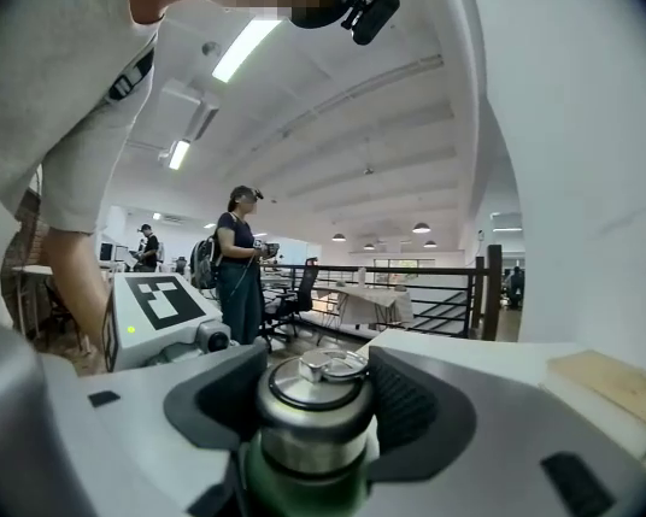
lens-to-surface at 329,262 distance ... 6.2 m
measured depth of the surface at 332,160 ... 4.2 m
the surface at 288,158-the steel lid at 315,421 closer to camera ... the steel lid at 315,421
